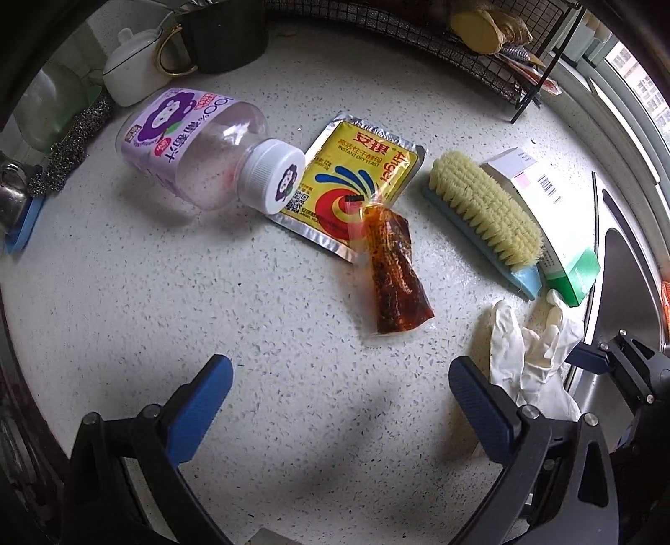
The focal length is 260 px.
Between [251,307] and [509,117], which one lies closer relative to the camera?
[251,307]

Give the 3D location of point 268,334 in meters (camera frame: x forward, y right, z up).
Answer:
(0.127, -0.036, -0.028)

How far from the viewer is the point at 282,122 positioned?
15.0 cm

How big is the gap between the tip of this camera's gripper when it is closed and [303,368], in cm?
2.1

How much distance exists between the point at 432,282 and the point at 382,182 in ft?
0.220

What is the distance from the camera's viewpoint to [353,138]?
0.152 metres

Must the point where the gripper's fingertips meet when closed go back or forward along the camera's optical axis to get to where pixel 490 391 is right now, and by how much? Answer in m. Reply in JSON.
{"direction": "back", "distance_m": 0.057}

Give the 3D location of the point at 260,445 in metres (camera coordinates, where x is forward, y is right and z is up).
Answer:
(0.116, -0.043, -0.092)

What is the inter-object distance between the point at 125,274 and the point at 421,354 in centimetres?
19.1

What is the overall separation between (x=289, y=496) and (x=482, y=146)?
0.285 metres

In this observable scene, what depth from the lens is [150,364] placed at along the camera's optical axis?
0.118m

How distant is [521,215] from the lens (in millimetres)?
129

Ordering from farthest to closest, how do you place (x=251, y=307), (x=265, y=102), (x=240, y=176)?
(x=265, y=102) → (x=251, y=307) → (x=240, y=176)

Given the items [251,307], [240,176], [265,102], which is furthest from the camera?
[265,102]

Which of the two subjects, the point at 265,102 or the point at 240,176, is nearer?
the point at 240,176

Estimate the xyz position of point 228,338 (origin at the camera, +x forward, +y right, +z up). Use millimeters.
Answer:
(125, -58, -31)

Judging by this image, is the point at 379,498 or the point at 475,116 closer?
the point at 379,498

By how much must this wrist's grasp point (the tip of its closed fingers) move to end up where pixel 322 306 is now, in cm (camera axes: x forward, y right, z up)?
(0.1, -0.8, 2.1)

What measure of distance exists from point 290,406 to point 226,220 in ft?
0.359

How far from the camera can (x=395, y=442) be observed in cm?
12.1

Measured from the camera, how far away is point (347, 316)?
132 mm

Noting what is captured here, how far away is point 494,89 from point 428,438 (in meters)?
0.294

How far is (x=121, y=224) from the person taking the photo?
13.0 cm

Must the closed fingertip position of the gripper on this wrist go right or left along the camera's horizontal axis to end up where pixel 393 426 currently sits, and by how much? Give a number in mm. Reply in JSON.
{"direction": "right", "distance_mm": 31}

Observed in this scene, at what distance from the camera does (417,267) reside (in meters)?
0.143

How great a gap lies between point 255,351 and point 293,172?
95 mm

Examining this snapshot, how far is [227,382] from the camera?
0.099 metres
